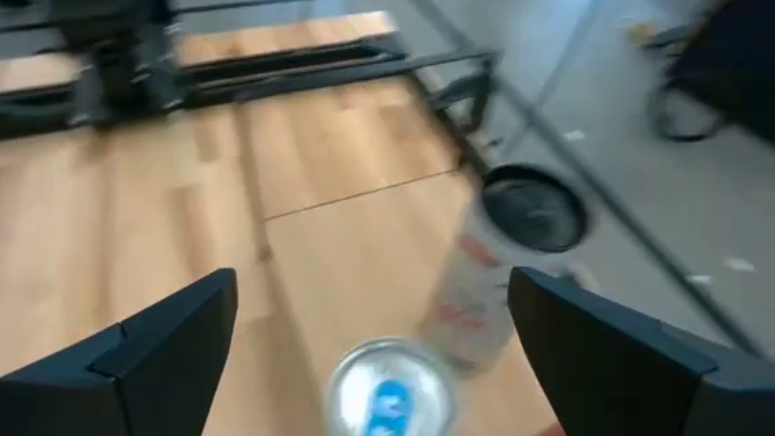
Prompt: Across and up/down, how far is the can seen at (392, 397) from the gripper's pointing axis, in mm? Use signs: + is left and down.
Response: -11, 74

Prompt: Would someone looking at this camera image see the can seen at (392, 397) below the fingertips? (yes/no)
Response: yes

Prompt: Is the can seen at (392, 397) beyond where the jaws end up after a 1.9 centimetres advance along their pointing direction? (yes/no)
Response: yes

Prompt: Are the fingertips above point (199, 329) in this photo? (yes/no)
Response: yes

